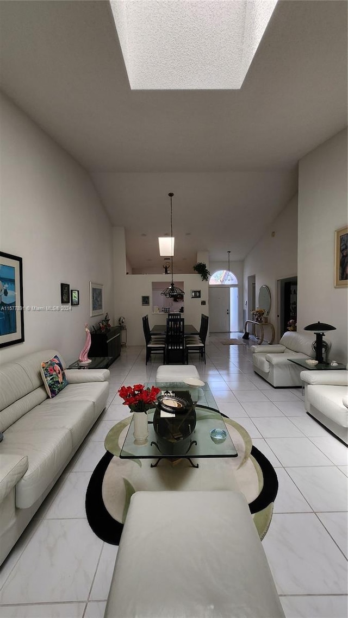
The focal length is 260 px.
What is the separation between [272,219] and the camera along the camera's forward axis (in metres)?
6.96

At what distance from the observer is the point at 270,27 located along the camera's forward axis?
2146mm

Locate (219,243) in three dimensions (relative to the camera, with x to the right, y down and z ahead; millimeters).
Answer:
(1466, -2133, 8281)

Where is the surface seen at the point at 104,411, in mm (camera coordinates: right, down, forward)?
(-866, 1281, 3205)

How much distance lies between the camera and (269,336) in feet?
24.7

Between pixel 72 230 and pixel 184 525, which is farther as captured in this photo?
pixel 72 230

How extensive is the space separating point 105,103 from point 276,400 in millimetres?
4276

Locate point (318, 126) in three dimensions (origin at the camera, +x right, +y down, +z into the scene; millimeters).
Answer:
(1956, -2470, 3463)

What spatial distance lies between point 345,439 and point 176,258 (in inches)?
312

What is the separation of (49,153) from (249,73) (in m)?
2.64

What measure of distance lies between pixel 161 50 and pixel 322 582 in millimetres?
4418

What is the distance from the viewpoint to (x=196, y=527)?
112cm

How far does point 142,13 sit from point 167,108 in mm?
812

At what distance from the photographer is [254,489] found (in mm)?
1909

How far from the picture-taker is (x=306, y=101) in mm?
2982

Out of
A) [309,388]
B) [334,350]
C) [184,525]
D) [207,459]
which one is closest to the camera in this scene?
[184,525]

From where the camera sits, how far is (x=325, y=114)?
10.6ft

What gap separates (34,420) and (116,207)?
5.54 m

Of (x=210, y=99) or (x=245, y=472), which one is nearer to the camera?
(x=245, y=472)

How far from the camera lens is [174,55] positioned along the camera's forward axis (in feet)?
8.85

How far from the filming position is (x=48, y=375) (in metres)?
2.73

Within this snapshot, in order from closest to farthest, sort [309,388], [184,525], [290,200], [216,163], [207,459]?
[184,525], [207,459], [309,388], [216,163], [290,200]

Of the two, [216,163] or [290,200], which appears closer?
[216,163]
